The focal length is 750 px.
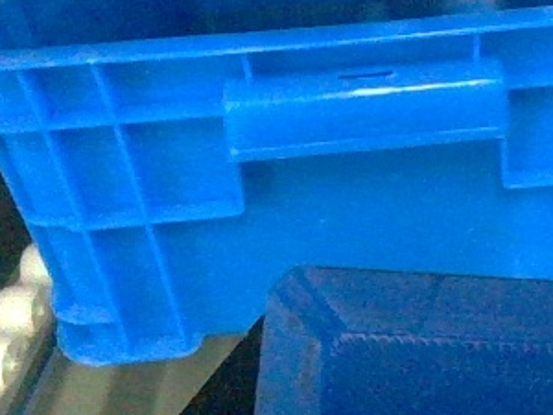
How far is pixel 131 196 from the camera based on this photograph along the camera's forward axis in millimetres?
315

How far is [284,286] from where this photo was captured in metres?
0.074

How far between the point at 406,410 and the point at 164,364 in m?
0.345

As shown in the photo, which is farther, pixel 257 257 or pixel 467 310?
pixel 257 257

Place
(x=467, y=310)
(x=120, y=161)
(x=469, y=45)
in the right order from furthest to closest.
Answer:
(x=120, y=161)
(x=469, y=45)
(x=467, y=310)

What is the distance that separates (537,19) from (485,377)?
21.8 cm

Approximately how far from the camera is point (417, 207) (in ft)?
1.020

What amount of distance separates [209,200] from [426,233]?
93 millimetres

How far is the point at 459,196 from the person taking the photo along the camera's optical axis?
306 millimetres

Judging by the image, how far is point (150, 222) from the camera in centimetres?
31.8

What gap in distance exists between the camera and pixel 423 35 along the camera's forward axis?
0.254m

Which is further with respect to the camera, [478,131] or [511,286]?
[478,131]

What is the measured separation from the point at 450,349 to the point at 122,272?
293 mm

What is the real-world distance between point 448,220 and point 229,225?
0.093m

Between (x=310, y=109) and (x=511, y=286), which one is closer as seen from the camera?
(x=511, y=286)

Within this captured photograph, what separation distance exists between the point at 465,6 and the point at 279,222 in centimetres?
41.0

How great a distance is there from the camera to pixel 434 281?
0.231ft

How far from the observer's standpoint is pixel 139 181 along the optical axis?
308 mm

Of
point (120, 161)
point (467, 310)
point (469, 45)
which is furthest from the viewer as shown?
point (120, 161)

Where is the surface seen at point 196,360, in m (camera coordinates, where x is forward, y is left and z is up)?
(0.388, 0.038, -0.075)

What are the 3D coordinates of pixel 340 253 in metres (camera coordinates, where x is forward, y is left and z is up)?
(0.330, -0.028, -0.020)

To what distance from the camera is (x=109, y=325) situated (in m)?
0.365

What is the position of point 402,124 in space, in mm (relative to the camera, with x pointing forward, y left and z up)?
(267, -46, 30)
